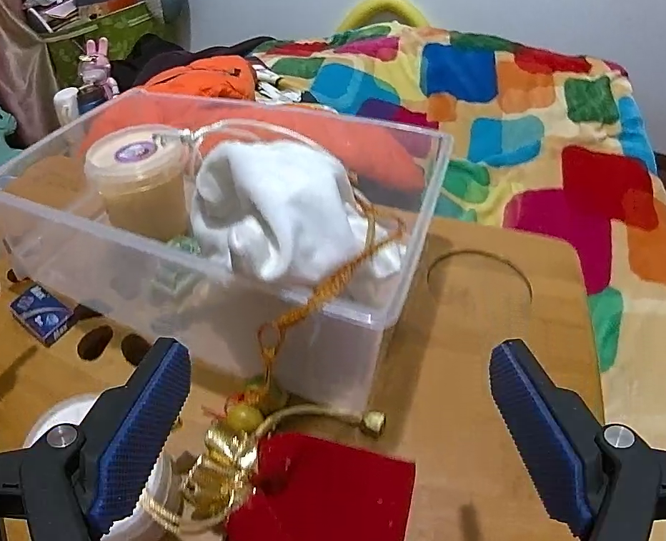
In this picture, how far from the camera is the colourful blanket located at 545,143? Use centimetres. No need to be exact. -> About 57 cm
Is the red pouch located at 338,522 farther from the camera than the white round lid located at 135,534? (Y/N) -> Y
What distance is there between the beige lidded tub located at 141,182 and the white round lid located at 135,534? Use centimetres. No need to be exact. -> About 18 cm
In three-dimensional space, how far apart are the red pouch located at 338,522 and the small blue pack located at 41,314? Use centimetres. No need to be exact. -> About 20 cm
